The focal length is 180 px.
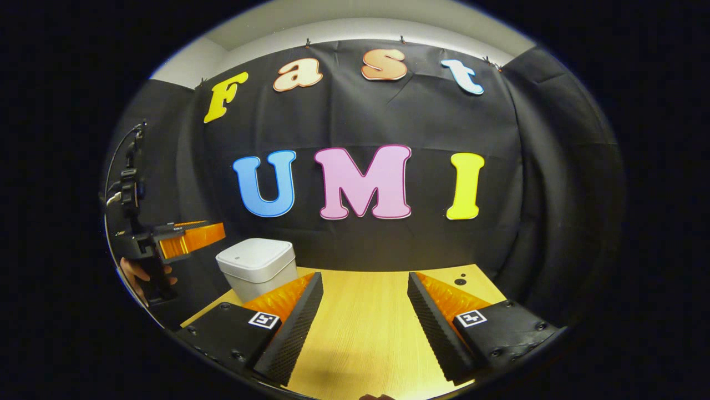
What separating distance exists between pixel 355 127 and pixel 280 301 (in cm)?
65.6

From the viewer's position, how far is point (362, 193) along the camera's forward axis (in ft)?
2.170

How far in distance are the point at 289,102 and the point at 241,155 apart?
0.337 metres

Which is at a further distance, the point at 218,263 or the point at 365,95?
the point at 365,95

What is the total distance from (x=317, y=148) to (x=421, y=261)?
71.1 cm

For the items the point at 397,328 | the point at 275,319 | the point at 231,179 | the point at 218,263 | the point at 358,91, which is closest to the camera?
the point at 275,319

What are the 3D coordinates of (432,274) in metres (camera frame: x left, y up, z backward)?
(-0.356, -0.372, -0.722)

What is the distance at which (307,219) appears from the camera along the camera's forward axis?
2.359 ft

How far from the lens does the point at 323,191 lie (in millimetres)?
680

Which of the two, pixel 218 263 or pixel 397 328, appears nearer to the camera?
pixel 218 263

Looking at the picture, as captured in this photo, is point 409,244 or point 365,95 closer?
point 365,95

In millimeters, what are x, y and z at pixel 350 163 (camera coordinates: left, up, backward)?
(24, 172, -636)

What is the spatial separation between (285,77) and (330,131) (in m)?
0.432

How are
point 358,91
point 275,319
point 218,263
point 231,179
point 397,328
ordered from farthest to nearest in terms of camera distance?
point 231,179
point 358,91
point 397,328
point 218,263
point 275,319

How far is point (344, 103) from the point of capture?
58.8cm

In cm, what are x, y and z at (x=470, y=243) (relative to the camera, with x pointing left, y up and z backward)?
(-53.3, -20.5, -69.0)

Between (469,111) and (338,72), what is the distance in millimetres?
592

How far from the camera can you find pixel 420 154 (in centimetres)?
61.4

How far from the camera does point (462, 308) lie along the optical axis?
0.075m

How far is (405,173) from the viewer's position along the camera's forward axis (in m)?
0.632

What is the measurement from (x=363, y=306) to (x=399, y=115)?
2.746 ft

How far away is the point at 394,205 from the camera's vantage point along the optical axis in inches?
26.15

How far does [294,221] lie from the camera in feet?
2.381
